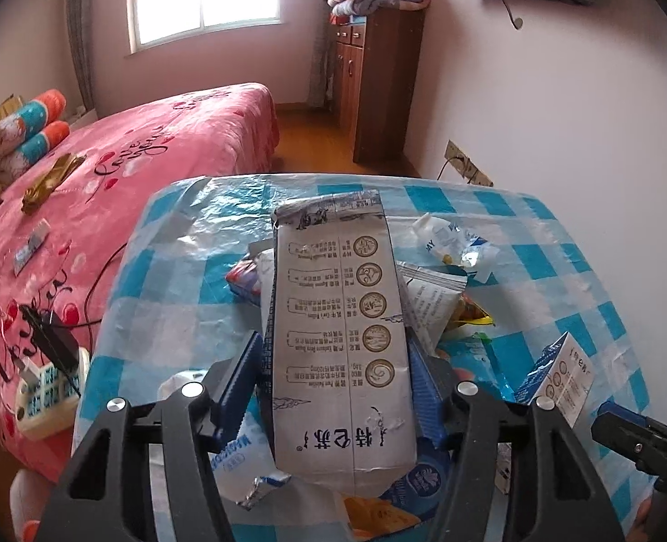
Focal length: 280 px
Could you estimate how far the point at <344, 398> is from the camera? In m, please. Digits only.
0.094
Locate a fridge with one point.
Not in the image.
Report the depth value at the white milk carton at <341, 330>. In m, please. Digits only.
0.106
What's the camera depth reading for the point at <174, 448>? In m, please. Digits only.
0.048
